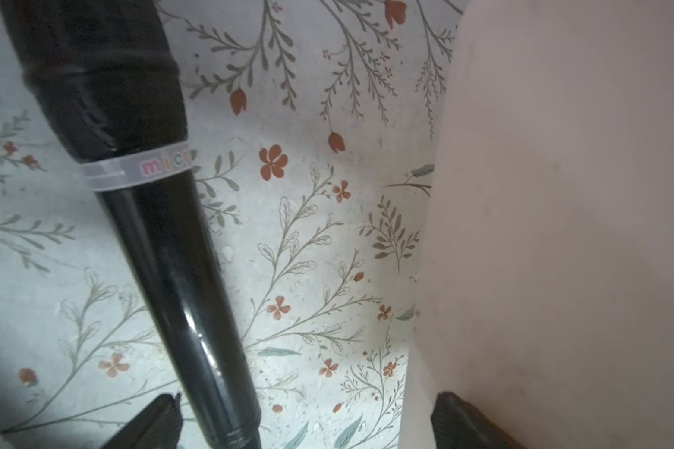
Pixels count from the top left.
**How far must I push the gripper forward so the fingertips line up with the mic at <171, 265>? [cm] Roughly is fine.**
3 centimeters.

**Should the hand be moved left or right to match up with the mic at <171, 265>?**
Left.

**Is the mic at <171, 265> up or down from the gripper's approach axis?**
Up.

